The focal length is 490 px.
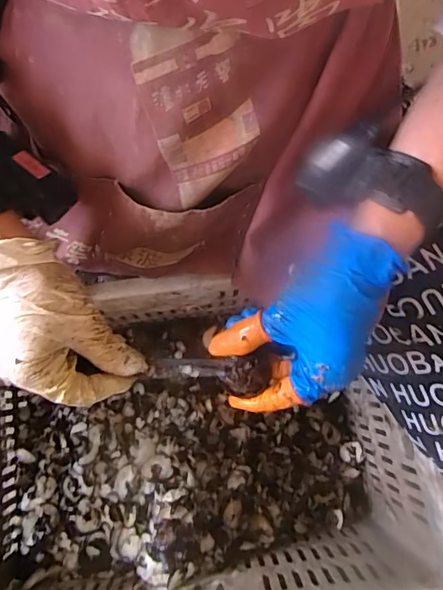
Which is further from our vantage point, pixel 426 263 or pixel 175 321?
pixel 175 321

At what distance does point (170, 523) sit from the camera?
503 millimetres

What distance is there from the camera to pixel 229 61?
275 millimetres

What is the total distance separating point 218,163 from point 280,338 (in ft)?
0.411

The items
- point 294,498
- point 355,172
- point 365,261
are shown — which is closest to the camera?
point 365,261

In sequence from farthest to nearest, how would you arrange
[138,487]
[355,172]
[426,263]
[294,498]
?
[294,498] > [138,487] > [426,263] > [355,172]

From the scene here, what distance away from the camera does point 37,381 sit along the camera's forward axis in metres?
0.300

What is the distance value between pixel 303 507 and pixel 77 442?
11.46 inches

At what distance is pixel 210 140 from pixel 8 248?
0.477ft

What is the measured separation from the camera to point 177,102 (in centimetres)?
28.9

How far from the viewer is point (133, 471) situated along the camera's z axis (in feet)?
1.770

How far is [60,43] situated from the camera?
0.915 ft

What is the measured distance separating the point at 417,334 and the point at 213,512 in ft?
0.979

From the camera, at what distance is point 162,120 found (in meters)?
0.297

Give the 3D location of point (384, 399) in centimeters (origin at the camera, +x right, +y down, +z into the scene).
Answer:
(14.4, 9.1, 43.8)

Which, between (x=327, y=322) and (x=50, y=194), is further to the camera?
(x=50, y=194)

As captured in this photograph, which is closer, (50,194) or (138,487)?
(50,194)

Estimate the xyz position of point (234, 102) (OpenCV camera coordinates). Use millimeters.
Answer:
(8, -123, 302)

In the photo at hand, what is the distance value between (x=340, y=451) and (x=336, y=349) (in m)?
0.394

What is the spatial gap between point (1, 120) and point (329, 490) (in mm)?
560

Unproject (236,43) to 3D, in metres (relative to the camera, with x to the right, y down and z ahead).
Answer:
(0.008, -0.144, 0.268)

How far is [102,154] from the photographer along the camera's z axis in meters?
0.334

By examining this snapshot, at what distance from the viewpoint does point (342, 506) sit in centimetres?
61.4
